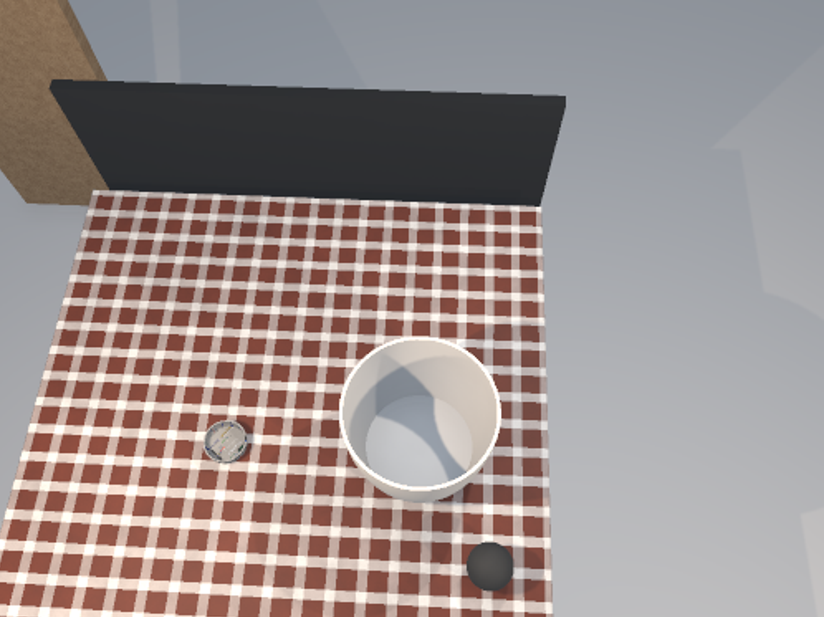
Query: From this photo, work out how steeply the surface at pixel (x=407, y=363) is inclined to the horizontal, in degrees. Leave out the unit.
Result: 83
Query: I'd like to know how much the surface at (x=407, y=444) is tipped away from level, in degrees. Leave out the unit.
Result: 0
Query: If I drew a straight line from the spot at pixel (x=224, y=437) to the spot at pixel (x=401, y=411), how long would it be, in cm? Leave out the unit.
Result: 27.8
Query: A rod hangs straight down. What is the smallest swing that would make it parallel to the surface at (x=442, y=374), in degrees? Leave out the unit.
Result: 9
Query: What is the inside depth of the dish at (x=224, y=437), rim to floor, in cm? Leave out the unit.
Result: 1.7
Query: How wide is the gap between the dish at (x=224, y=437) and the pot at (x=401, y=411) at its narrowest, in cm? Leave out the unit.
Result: 16.9
